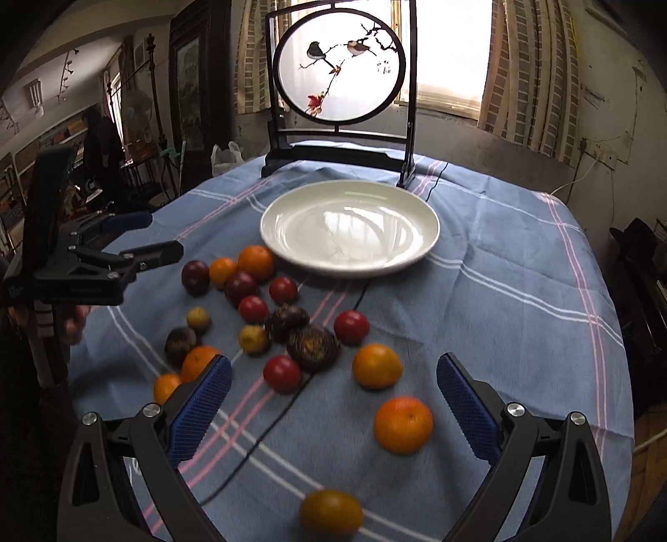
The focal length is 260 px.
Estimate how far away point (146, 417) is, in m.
0.058
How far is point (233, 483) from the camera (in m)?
0.134
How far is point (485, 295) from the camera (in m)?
0.276
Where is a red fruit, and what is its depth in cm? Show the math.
Pixel: (282, 373)
Edges: (268, 360), (297, 389)
Size in pixels = √((297 − 268)² + (389 − 360)²) = 41 px
Physical size ≈ 3.2 cm
Depth = focal length × physical size ÷ size in pixels = 260 × 3.2 ÷ 41 = 20.3 cm
